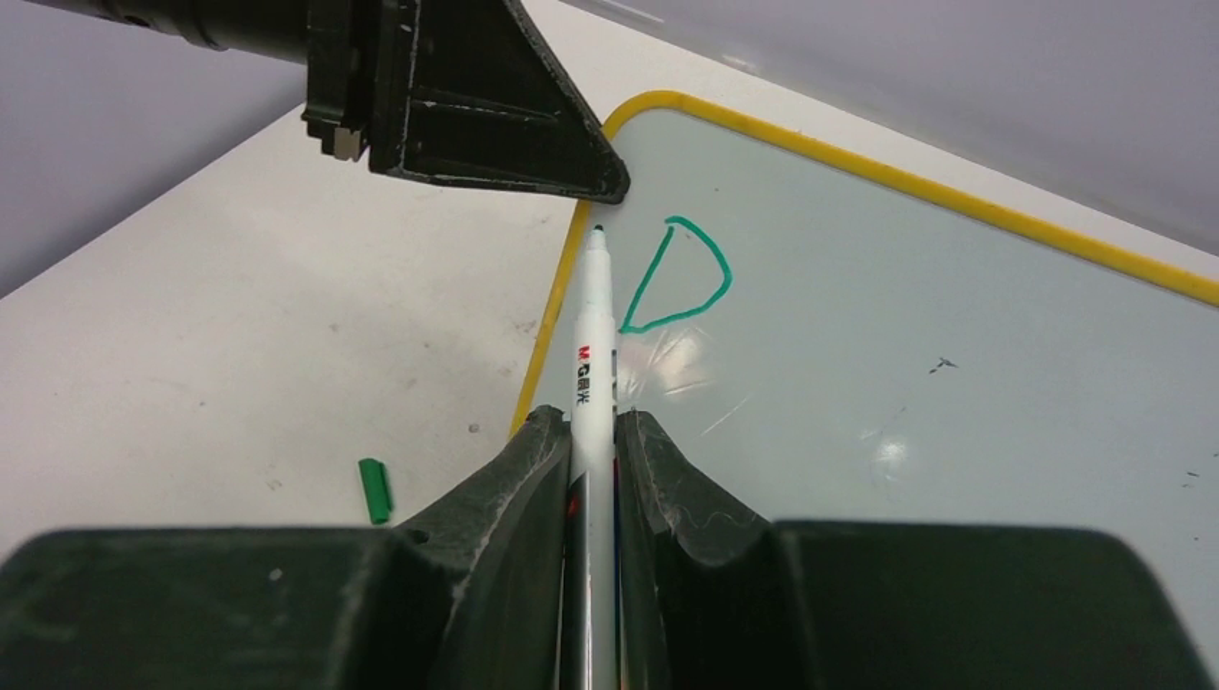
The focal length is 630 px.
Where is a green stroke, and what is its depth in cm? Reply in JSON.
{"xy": [674, 222], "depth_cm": 22.9}
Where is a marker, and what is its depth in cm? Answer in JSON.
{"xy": [590, 571], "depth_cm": 10.9}
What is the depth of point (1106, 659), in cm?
2.9
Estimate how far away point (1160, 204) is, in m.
0.534
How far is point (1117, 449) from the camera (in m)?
0.187
